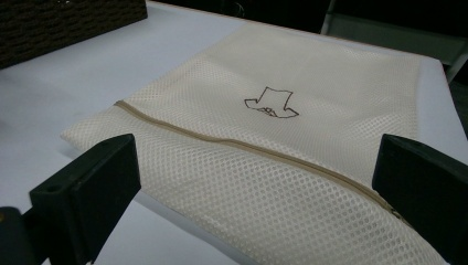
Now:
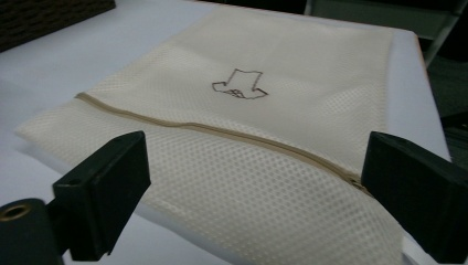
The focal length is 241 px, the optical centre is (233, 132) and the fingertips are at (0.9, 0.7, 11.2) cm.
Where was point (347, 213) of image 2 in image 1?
[388, 242]
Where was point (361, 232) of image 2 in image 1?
[403, 263]
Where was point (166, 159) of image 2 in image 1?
[209, 174]
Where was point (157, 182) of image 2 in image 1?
[200, 196]
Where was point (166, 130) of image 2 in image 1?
[206, 145]
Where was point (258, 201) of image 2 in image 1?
[292, 219]
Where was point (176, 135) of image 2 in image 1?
[217, 150]
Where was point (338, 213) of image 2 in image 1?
[380, 241]
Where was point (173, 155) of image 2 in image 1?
[216, 170]
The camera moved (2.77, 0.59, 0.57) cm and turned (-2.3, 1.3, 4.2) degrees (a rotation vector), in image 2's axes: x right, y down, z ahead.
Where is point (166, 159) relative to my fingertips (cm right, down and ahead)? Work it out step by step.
In image 1: (209, 174)
Lens distortion: small
Corrected for the turn = (209, 174) rotated by (2.3, -1.3, -4.2) degrees = (206, 166)
Shift in x = 206 - 166 = 40 px
Pixels from centre = 206 - 233 = -27 px
Depth = (focal length × move right - pixels from centre × move ahead) / shift = (241 × 2.77 - (-27) × 0.57) / 40 = (667.57 - (-15.39)) / 40 = 682.96 / 40 = 17.1 cm
Right of the camera = (x - centre x) × depth / focal length = (166 - 233) × 17.1 / 241 = -4.8 cm
Down from the camera = (y - centre y) × depth / focal length = (159 - 132) × 17.1 / 241 = 1.9 cm
Offset = (right, down, depth) - fingertips = (-4.8, 1.9, 17.1) - (0.9, 0.7, 11.2) = (-5.7, 1.2, 5.9) cm
Between the fingers? no
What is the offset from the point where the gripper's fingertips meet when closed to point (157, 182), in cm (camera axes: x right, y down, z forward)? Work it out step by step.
In image 1: (200, 196)
Lens distortion: small
Corrected for the turn = (200, 196) rotated by (2.3, -1.3, -4.2) degrees = (199, 188)
Shift in x = 199 - 157 = 42 px
Pixels from centre = 199 - 233 = -34 px
Depth = (focal length × move right - pixels from centre × move ahead) / shift = (241 × 2.77 - (-34) × 0.57) / 42 = (667.57 - (-19.38)) / 42 = 686.95 / 42 = 16.4 cm
Right of the camera = (x - centre x) × depth / focal length = (157 - 233) × 16.4 / 241 = -5.2 cm
Down from the camera = (y - centre y) × depth / focal length = (182 - 132) × 16.4 / 241 = 3.4 cm
Offset = (right, down, depth) - fingertips = (-5.2, 3.4, 16.4) - (0.9, 0.7, 11.2) = (-6.1, 2.7, 5.2) cm
Between the fingers? no
